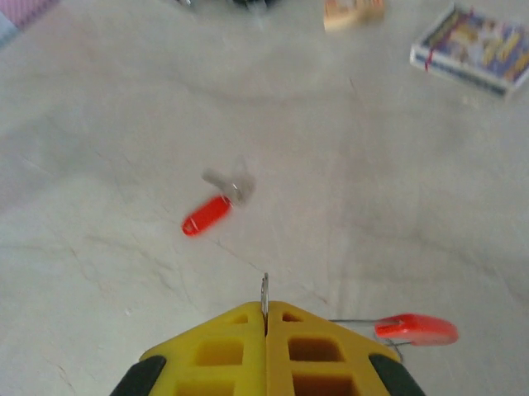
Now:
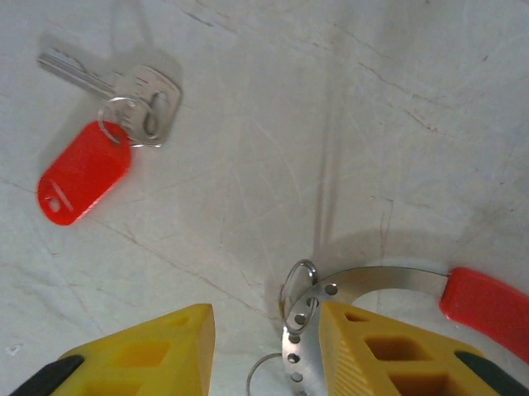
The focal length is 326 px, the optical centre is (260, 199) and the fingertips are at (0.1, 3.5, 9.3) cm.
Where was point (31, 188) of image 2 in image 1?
[179, 223]
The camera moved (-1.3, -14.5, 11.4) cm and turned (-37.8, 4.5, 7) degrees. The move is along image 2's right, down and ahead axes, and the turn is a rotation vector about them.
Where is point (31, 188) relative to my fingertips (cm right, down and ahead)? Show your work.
In image 1: (179, 223)
Lens distortion: small
With the camera's turn undone = (179, 223) rotated by (37.8, -4.5, -7) degrees = (121, -4)
Disparity in y = -4 - 188 = -192 px
Pixels from centre = -4 - 199 = -203 px
Depth = (focal length × move down - pixels from centre × move ahead) / disparity = (326 × (-14.5) - (-203) × 11.4) / (-192) = (-4727 - (-2314.2)) / (-192) = -2412.8 / (-192) = 12.6 cm
Right of the camera ≈ -9.0 cm
Down from the camera ≈ -0.4 cm
From the fingertips = (right, down, depth) - fingertips = (-9.0, -0.4, 12.6) - (0.1, 3.5, 9.3) = (-9.1, -3.9, 3.3) cm
Between the fingers? no
